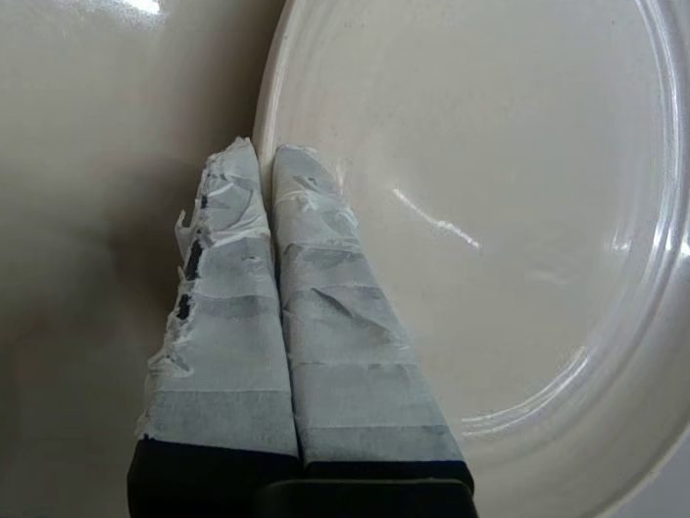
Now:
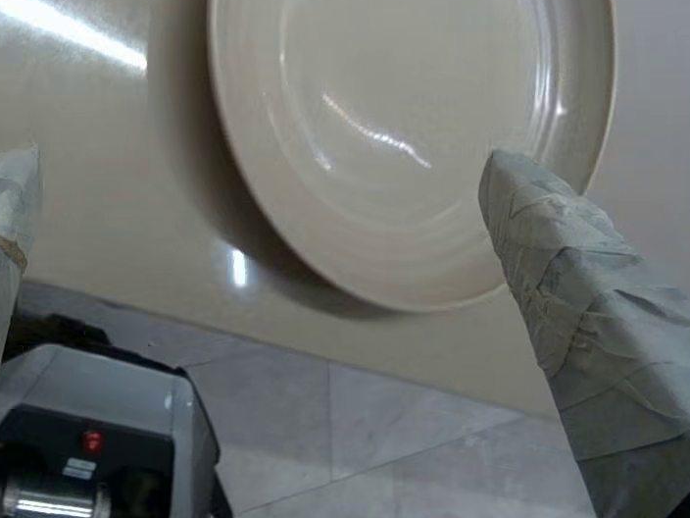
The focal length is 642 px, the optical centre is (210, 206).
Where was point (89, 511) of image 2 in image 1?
hidden
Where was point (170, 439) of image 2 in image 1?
hidden
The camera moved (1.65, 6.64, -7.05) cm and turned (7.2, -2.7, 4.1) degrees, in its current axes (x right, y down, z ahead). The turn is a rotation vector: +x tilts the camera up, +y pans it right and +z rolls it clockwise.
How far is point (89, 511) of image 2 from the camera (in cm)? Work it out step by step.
Same point in image 1: hidden, so can't triangulate
Depth by eye ≈ 95.5 cm
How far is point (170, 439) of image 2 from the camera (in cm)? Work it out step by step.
Same point in image 1: hidden, so can't triangulate
Depth by eye ≈ 96.1 cm
